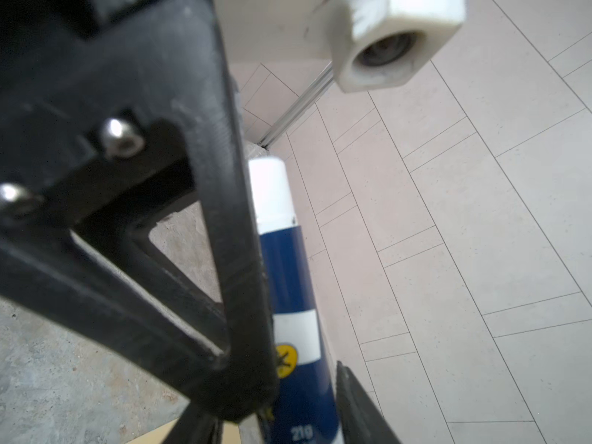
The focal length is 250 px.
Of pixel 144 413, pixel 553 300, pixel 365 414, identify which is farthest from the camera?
pixel 553 300

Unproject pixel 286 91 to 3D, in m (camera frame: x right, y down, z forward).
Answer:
(-0.033, -0.350, 0.745)

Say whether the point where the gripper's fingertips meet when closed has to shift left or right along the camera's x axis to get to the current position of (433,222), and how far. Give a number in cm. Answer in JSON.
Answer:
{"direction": "right", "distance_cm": 29.4}

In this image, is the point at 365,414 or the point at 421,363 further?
the point at 421,363

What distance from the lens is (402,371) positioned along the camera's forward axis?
21.21 inches

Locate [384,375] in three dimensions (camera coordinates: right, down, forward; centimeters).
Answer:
(19.9, 32.6, 55.7)

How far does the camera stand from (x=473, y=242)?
0.499 meters

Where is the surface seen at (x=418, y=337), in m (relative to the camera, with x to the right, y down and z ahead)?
(0.258, 0.230, 0.532)

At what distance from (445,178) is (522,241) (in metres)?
0.165

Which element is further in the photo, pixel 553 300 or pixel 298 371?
pixel 553 300

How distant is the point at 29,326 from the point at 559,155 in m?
0.781

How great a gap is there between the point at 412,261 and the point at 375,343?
199 mm

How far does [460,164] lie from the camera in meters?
0.531

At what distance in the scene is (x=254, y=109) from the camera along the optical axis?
0.758 meters

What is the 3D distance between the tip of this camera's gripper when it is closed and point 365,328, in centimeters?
56.8

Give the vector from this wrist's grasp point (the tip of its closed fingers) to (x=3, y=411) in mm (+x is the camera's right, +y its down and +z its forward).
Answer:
(-275, 113, 118)

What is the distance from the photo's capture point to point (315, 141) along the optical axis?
2.494ft

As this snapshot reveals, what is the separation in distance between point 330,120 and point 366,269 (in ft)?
1.327

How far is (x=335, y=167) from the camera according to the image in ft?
2.319

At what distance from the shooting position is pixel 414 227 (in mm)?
566

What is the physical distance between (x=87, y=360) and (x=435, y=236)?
2.012 feet

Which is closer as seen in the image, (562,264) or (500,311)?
(562,264)

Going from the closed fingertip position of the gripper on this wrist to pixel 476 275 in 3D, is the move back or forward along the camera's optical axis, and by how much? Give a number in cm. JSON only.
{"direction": "forward", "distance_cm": 40.0}

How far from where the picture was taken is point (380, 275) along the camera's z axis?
594mm

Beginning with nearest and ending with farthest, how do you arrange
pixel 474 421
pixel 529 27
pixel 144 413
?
1. pixel 144 413
2. pixel 474 421
3. pixel 529 27

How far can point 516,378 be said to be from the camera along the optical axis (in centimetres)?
43.5

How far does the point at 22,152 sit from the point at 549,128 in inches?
25.44
